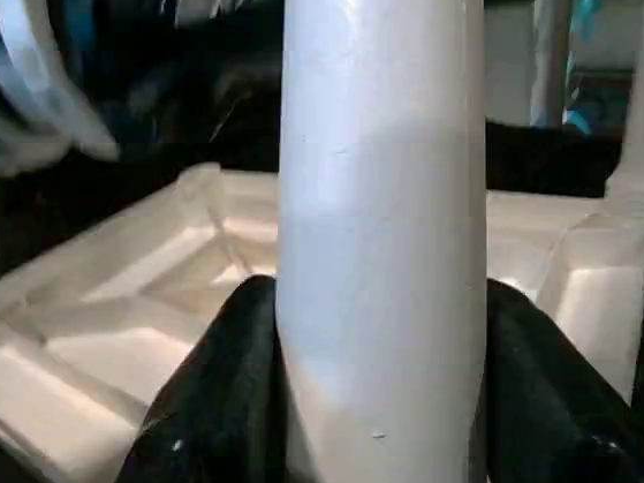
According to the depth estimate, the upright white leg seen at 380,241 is 7.7 cm from the camera.
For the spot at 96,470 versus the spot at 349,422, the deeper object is the spot at 96,470.
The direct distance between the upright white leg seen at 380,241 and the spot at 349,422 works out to 3.2 cm.
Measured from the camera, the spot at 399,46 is 8.1 cm away.
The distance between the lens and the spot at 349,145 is 8.1 cm.
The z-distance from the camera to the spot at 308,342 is 7.9 cm.
